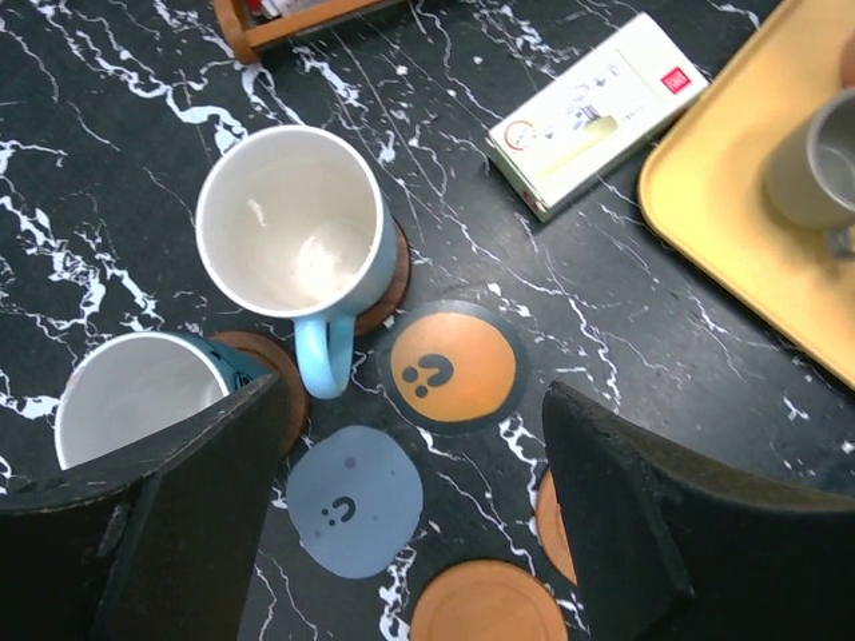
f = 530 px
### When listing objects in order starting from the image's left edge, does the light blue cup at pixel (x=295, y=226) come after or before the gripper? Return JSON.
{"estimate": "before"}

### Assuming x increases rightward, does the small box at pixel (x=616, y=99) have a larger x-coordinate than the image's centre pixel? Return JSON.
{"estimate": "yes"}

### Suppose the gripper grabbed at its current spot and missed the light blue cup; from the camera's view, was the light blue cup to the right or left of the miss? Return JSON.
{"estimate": "left"}

